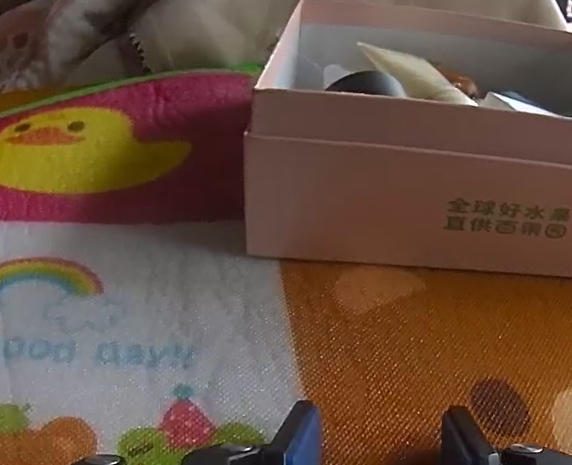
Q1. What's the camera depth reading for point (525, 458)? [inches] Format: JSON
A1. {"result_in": 3.7}

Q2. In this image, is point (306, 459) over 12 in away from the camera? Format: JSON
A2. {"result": false}

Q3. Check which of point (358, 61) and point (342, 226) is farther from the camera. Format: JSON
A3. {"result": "point (358, 61)"}

